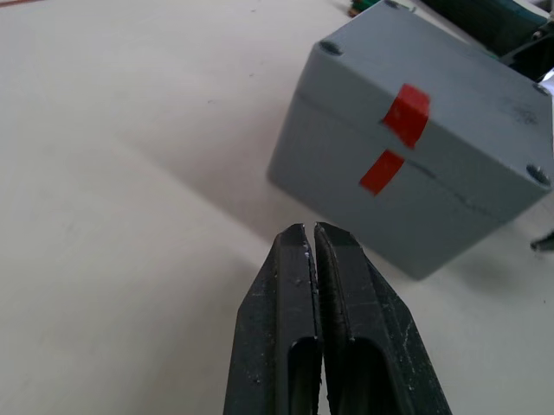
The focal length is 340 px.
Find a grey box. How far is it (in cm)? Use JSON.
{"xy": [479, 164], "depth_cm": 9.4}
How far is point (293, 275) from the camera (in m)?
0.069
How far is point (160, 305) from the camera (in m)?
0.093
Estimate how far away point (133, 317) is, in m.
0.089
